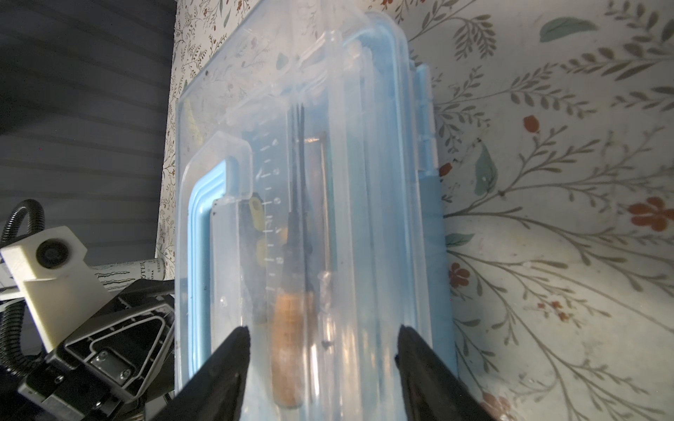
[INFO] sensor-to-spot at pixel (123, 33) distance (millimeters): 544
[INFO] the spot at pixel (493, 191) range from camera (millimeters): 147
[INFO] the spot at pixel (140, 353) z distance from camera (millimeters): 182
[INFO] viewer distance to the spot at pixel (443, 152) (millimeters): 167
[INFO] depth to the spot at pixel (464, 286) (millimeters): 156
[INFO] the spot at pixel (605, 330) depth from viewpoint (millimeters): 116
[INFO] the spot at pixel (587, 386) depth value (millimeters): 119
